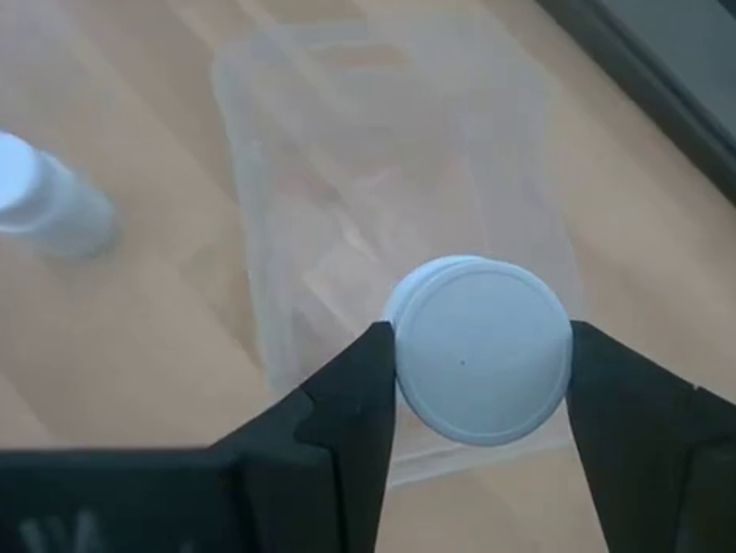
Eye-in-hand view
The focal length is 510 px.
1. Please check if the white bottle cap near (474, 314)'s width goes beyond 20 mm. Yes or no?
Yes.
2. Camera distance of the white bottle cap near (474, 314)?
About 96 mm.
